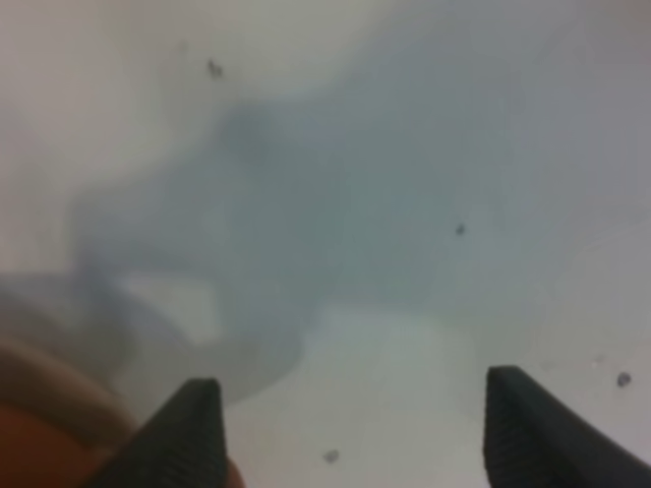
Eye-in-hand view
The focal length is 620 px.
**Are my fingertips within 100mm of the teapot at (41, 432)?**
Yes.

